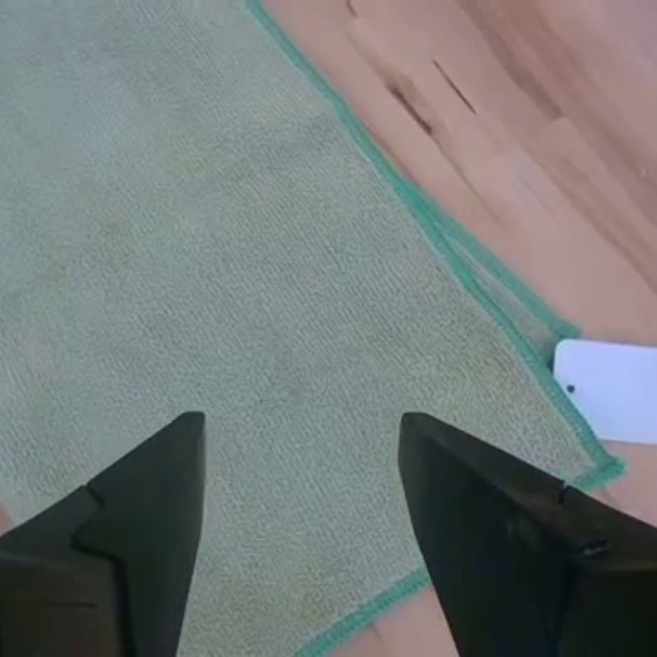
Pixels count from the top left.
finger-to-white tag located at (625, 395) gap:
0.169 metres
